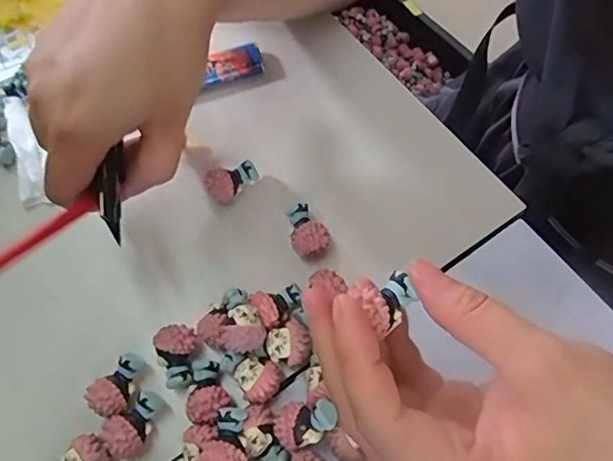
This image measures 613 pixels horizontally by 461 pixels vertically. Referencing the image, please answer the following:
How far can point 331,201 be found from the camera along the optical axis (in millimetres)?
295

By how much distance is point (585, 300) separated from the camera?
0.258 metres

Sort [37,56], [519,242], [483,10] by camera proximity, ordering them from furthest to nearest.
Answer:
[483,10] → [519,242] → [37,56]

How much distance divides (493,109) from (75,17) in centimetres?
37.7

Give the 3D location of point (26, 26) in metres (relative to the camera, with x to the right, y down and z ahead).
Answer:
(-0.192, -0.140, 0.362)

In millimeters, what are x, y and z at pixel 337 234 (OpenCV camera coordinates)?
(17, 2, 290)

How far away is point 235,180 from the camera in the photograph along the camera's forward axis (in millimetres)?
291

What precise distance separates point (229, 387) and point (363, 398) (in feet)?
0.398

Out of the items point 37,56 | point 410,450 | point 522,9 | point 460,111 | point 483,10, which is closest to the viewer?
point 410,450

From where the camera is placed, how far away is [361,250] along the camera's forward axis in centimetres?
28.6

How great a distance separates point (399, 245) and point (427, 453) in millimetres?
147

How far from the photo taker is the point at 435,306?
17.4cm

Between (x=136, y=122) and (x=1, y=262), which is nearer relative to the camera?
(x=1, y=262)

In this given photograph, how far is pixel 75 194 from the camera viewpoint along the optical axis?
0.232 m

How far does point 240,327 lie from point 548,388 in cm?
12.8

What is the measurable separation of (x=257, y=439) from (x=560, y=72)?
237mm

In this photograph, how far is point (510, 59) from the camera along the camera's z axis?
1.701ft

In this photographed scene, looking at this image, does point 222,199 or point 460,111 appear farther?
point 460,111

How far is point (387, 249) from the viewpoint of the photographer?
28.4 centimetres

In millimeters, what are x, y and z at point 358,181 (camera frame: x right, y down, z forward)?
(29, -28, 300)

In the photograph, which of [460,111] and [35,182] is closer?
[35,182]

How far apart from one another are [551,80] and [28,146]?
0.300 m

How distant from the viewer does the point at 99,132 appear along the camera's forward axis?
0.711 feet
